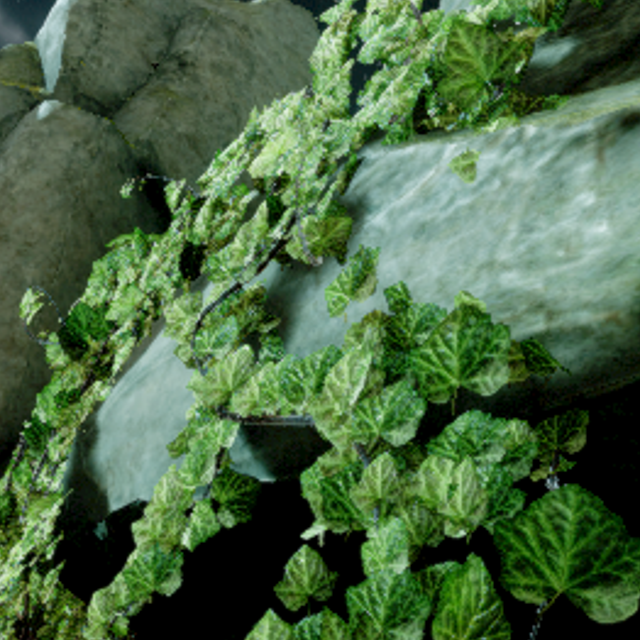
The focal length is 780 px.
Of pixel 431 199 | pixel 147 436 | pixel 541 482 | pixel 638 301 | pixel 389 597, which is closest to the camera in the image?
pixel 389 597

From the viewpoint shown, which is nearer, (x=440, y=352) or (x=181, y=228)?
(x=440, y=352)

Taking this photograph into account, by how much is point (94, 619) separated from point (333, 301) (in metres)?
1.00

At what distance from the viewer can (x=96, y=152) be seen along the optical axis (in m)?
8.53

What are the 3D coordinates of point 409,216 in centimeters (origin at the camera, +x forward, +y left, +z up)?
(186, -19, 23)

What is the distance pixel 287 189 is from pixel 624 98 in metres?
0.84

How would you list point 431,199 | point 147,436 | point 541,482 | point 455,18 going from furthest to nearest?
point 147,436
point 455,18
point 431,199
point 541,482

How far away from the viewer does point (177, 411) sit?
97.0 inches

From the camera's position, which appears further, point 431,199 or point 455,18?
point 455,18

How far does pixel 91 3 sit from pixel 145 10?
2.62 ft

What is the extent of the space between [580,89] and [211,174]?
174 centimetres

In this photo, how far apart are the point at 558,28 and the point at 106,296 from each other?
2.44 m

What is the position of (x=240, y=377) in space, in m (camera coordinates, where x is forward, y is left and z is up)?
(1.90, 0.20, -0.15)

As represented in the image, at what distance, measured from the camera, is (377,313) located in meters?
1.80

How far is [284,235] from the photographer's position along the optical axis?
2123 millimetres

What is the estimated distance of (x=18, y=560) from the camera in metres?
3.13

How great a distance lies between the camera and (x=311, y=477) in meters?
1.61

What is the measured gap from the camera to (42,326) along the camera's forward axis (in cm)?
782

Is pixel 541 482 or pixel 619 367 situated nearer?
pixel 619 367

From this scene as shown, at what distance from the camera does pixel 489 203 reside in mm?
1660

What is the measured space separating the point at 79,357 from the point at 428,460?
2.39 meters

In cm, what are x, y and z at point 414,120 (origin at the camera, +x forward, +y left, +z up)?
(217, -23, 51)

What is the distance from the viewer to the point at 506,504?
1263 millimetres
